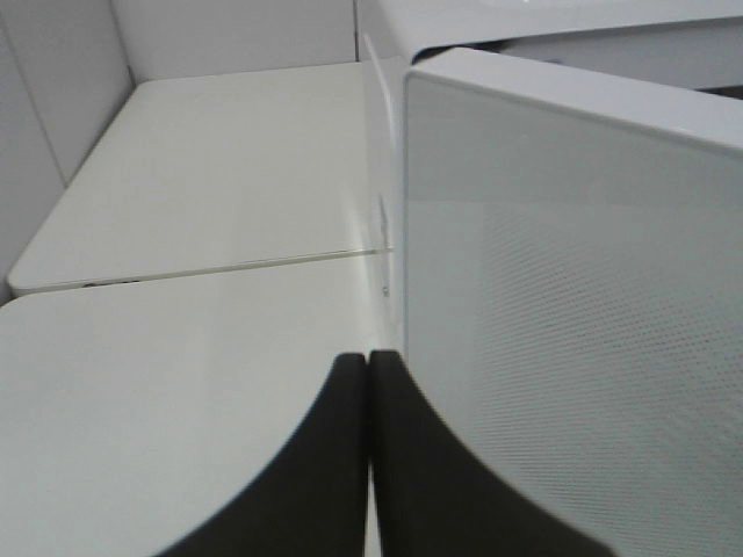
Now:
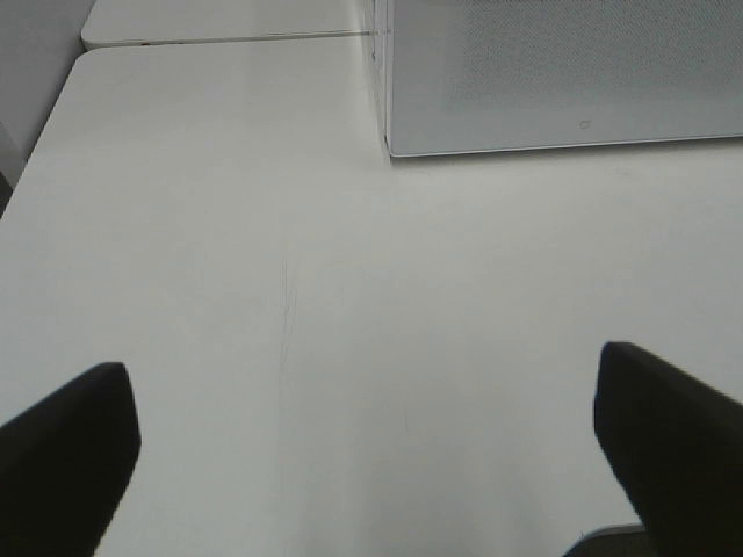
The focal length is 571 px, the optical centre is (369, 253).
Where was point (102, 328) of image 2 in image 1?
out of view
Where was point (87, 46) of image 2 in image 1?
[16, 293]
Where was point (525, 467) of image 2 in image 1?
out of view
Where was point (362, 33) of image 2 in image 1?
[367, 251]
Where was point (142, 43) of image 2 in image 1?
[86, 284]
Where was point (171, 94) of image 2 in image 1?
[111, 361]
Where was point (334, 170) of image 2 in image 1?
hidden
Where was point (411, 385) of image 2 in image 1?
out of view
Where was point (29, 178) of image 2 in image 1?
out of view
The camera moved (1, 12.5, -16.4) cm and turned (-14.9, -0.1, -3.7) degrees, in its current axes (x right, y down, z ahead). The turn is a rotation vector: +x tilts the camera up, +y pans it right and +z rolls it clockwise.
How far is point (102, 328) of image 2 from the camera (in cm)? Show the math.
In image 1: out of view, so can't triangulate
Depth by eye ≈ 43.3 cm
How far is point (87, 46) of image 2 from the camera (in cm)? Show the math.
In image 1: (16, 293)
Lens distortion: small
With the camera's turn undone = (16, 293) rotated by (14.9, 0.1, 3.7) degrees = (13, 120)
Parallax in x = 13 - 87 = -74 px
Pixels from centre = 13 - 369 = -356 px
Depth = (focal length × move right - pixels from centre × move ahead) / parallax = (571 × 1 - (-356) × (-16.4)) / (-74) = (571 - 5838.4) / (-74) = -5267.4 / (-74) = 71.2 cm
